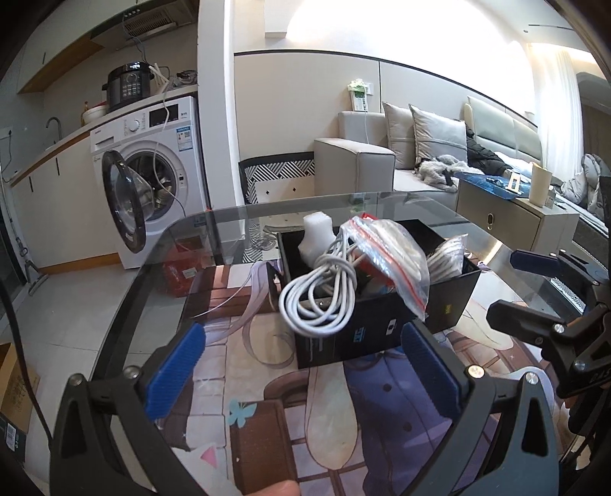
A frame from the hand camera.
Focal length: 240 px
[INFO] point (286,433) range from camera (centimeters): 13.4
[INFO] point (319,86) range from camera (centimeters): 129.2
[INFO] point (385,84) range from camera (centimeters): 132.2
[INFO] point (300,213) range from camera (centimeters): 51.9
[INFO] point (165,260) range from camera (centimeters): 35.4
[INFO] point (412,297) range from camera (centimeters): 13.3
